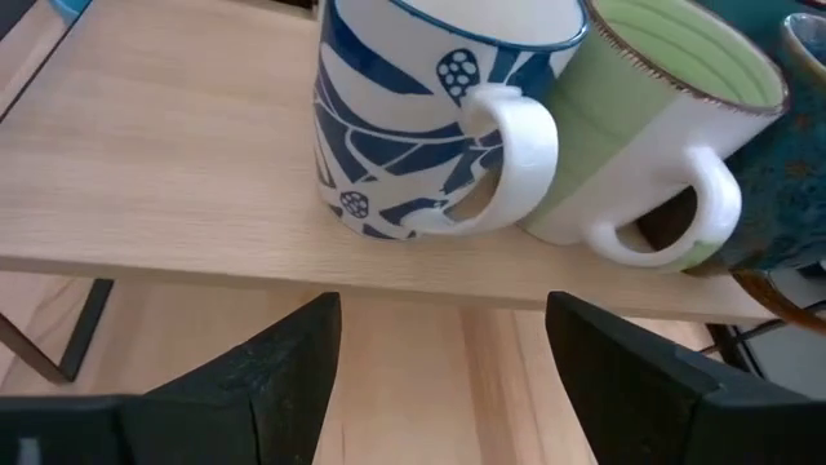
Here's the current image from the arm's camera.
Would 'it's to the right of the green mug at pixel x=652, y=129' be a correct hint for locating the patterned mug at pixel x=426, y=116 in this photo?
no
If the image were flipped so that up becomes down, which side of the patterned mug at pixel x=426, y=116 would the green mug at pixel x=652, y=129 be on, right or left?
right
